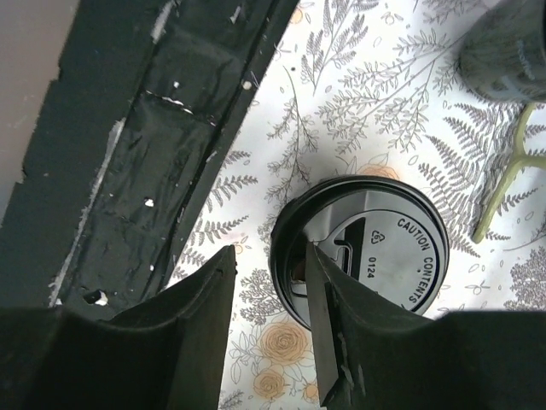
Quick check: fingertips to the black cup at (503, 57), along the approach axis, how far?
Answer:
It's 0.102 meters.
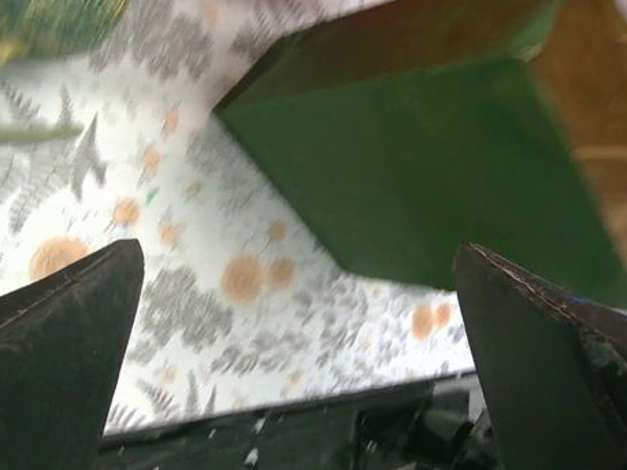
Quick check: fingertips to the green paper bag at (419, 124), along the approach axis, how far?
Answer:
It's 0.142 meters.
